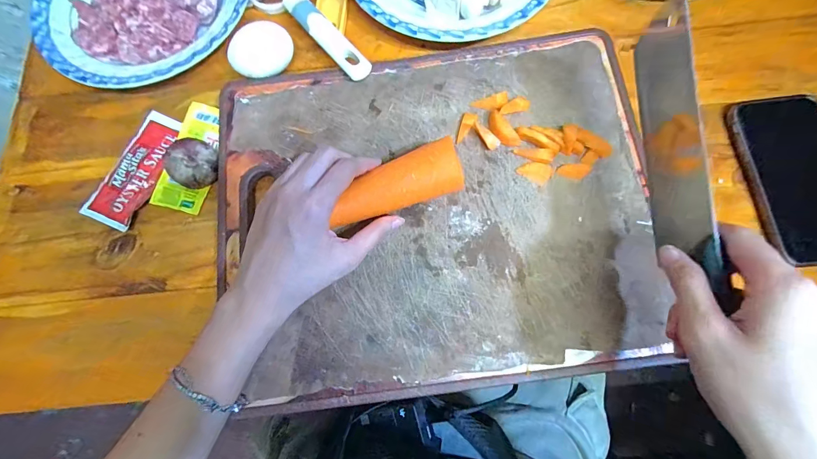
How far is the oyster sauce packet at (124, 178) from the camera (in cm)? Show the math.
Edges: (172, 118), (101, 223)
Real size ≈ 11.7 cm
Size in the image = √((172 − 101)² + (223 − 118)²) = 127 px
Focal length ≈ 360 px
Depth = focal length × real size ÷ size in the image = 360 × 11.7 ÷ 127 = 33.2 cm
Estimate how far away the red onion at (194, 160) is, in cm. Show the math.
Edges: (163, 163), (218, 163)
Real size ≈ 4.9 cm
Size in the image = 218 − 163 = 55 px
Depth = focal length × real size ÷ size in the image = 360 × 4.9 ÷ 55 = 32.1 cm
